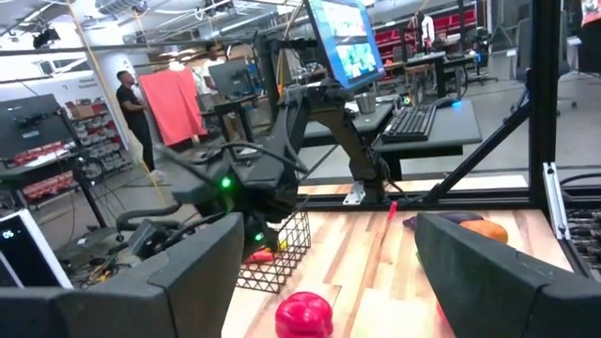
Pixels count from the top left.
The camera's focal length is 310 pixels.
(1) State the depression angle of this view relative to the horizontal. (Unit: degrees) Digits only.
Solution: 20
